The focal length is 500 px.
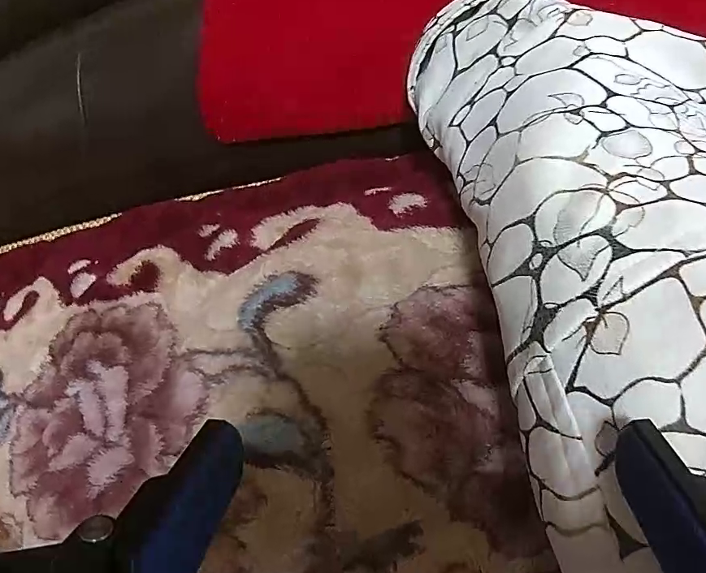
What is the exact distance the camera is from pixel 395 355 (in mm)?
221

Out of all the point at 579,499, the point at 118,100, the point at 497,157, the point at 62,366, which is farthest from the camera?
the point at 118,100

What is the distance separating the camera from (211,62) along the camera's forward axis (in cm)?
34.1

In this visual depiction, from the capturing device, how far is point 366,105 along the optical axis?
13.38 inches

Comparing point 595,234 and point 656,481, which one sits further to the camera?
point 595,234

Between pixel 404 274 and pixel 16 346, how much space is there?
26.8 cm

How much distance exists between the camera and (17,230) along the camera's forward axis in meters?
0.405

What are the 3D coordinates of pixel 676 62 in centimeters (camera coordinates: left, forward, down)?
(-13.8, 16.9, -10.1)

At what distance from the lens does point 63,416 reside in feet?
0.786

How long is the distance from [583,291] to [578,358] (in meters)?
0.021

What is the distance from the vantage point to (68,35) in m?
0.368

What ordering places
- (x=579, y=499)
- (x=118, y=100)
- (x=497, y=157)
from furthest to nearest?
(x=118, y=100), (x=497, y=157), (x=579, y=499)

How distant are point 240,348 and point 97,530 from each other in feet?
0.552

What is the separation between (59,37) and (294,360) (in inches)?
15.58

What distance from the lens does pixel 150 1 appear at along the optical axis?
1.160 feet

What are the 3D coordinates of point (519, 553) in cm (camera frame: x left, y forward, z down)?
(-5.8, 15.6, 9.8)

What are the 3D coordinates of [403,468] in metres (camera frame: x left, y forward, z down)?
(-0.018, 0.185, 0.071)

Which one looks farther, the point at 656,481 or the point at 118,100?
the point at 118,100

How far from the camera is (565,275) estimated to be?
144 millimetres

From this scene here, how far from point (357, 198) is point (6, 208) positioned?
36.0 centimetres

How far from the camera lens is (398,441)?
0.193 metres

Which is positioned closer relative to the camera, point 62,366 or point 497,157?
point 497,157

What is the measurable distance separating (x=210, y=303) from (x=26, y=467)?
146mm
